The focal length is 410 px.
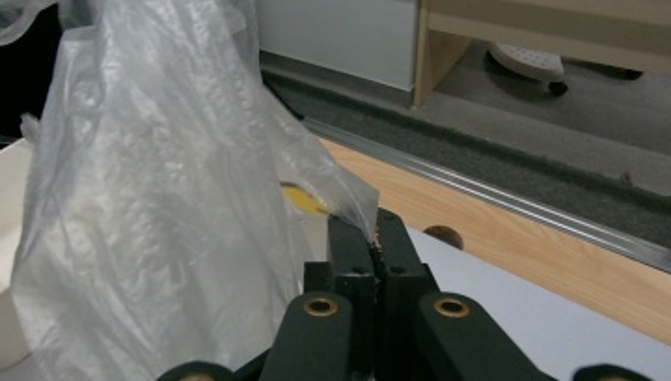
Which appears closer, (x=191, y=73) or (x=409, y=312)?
(x=409, y=312)

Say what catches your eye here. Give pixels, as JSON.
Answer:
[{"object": "film", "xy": [209, 191]}]

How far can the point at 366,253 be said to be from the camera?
0.087m

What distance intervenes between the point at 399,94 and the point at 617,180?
0.809 meters

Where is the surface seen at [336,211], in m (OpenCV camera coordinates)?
(0.000, 0.006, 0.115)

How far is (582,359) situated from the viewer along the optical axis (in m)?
0.348

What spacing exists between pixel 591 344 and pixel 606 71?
69.33 inches

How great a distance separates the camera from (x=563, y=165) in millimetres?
1370

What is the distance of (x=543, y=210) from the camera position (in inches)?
48.81

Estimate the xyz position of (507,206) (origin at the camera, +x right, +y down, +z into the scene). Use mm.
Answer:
(530, 50, 1263)

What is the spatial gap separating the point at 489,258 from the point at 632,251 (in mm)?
928

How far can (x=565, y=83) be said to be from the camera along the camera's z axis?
162.4 centimetres

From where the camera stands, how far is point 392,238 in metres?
0.092

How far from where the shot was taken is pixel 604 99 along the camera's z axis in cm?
160.4

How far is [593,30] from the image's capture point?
1171 millimetres

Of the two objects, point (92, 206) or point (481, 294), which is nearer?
point (92, 206)

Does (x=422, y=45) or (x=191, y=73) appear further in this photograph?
(x=422, y=45)

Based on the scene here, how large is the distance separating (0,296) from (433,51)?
1.540 meters
